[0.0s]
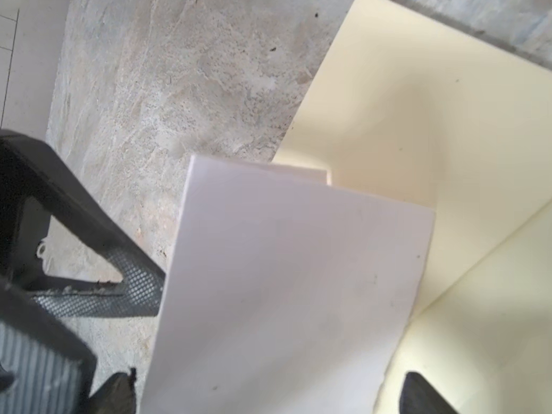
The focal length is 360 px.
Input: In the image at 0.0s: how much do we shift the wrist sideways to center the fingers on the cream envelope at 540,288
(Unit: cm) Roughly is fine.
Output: 8 centimetres to the right.
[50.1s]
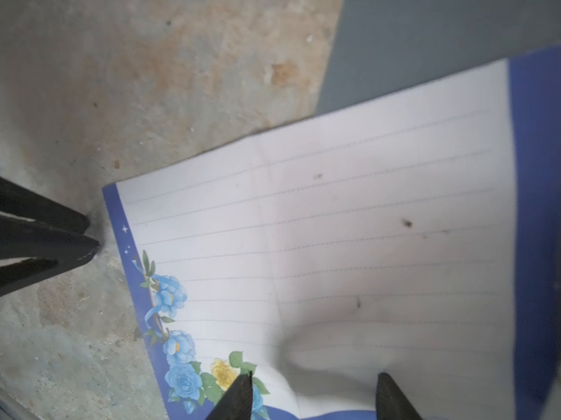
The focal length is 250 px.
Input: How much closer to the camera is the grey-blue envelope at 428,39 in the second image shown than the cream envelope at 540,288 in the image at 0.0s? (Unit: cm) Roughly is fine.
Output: 3 centimetres.
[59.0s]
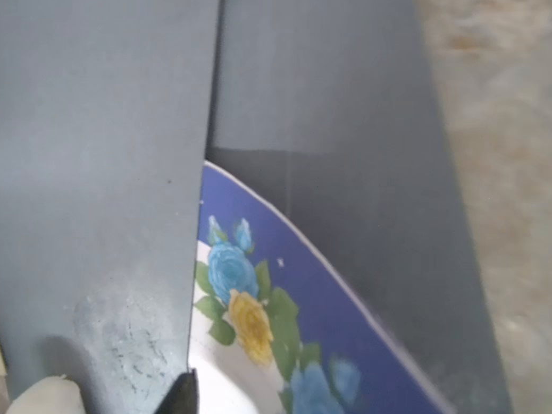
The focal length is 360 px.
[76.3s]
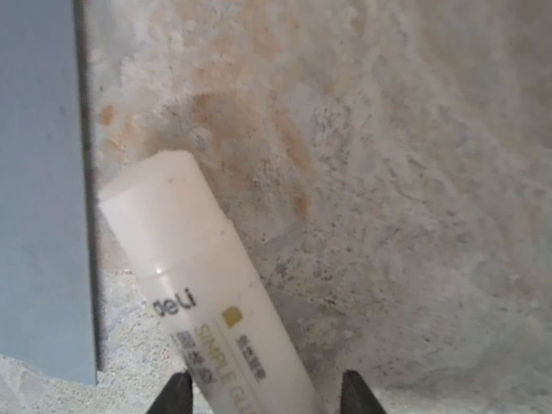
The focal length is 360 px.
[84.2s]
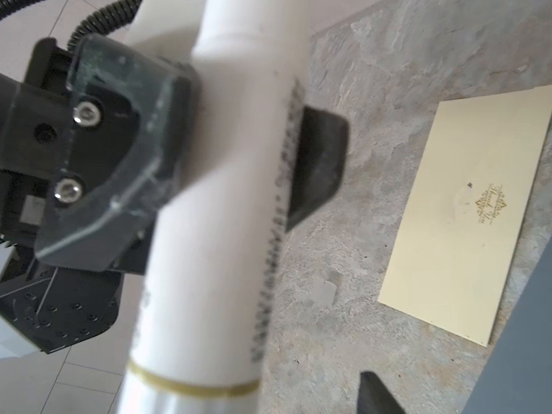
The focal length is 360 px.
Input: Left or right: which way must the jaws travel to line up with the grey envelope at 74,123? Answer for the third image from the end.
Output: Left.
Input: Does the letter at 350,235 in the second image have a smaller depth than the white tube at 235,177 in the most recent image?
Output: No.
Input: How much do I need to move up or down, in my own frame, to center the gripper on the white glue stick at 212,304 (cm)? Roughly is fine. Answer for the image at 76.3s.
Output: 3 centimetres up.
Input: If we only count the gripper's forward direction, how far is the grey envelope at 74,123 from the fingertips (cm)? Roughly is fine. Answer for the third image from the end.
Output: Approx. 4 centimetres.
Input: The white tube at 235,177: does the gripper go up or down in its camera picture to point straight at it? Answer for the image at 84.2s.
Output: Up.
